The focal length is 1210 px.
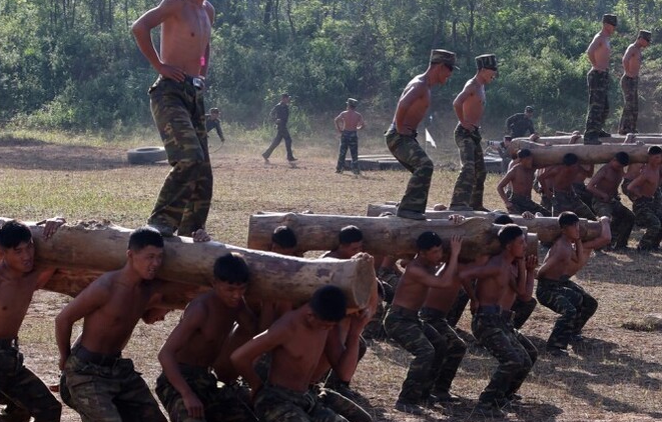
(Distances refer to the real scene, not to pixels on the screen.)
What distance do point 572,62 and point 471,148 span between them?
27770 mm

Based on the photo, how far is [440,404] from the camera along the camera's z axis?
1039 cm

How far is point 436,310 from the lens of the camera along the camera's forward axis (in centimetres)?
1073

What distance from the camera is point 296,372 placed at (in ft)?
23.4

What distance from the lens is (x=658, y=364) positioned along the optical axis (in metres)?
12.0

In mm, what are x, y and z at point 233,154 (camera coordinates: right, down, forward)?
(-2813, -1640, 35121)

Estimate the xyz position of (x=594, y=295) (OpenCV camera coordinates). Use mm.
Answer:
(3339, 1073, 15204)

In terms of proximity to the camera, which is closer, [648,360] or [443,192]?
[648,360]

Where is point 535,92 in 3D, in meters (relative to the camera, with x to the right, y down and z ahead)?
(6.67, -3.88, 39.24)

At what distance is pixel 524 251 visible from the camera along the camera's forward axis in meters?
11.0

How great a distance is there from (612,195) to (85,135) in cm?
2574

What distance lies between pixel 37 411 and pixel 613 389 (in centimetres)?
566

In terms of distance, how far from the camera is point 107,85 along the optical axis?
45.2m

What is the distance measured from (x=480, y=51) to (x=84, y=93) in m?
14.6

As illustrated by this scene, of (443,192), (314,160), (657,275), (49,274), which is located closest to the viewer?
(49,274)

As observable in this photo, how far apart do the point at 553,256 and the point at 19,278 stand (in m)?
6.63

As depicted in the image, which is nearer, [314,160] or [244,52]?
[314,160]

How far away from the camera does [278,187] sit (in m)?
25.2

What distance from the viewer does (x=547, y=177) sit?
18709 mm

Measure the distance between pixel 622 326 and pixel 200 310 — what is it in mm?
7538

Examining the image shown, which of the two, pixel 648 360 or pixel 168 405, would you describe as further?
pixel 648 360

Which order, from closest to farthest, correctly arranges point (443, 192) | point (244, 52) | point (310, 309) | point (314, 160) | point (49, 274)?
point (310, 309), point (49, 274), point (443, 192), point (314, 160), point (244, 52)

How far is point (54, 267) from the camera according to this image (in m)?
8.43
